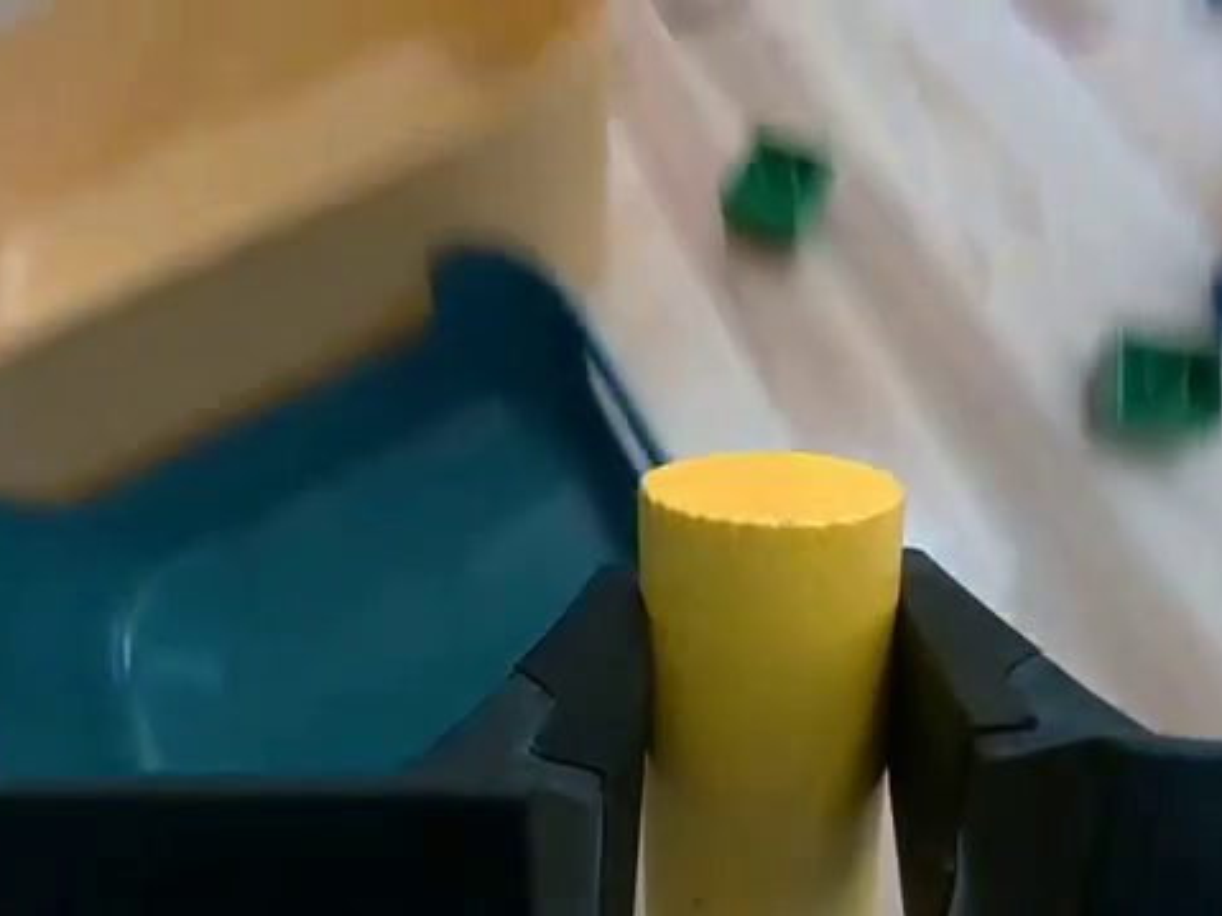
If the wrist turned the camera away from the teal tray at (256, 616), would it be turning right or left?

right

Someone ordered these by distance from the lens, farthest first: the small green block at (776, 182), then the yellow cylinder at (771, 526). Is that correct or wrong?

correct

